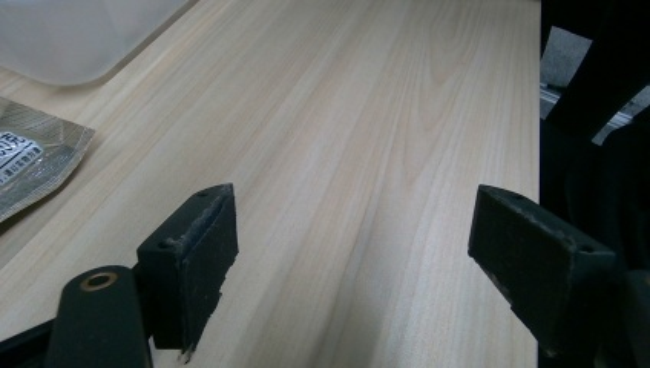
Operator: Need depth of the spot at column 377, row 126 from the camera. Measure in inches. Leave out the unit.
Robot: 7.3
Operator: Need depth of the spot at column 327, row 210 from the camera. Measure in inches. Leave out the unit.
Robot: 6.0
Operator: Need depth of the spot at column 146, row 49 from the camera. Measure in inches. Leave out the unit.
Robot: 7.3
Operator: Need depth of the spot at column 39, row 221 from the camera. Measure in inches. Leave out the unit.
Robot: 5.1
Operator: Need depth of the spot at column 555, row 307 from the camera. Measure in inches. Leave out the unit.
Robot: 2.6
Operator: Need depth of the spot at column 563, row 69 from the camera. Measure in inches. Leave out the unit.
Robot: 51.3
